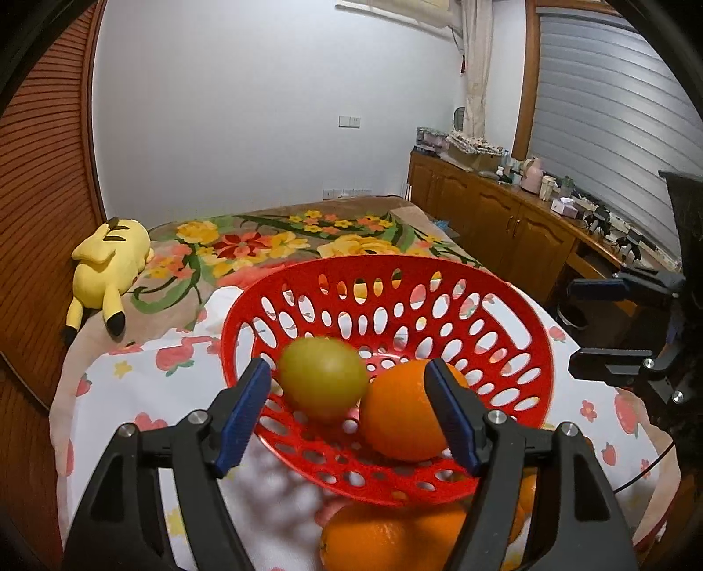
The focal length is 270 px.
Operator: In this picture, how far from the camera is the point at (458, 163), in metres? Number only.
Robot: 1.592
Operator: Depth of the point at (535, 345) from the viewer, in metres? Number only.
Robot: 0.181
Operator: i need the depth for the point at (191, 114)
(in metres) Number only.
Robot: 1.257
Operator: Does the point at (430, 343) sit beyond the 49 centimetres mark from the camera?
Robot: No
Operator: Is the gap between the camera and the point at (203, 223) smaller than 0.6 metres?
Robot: No
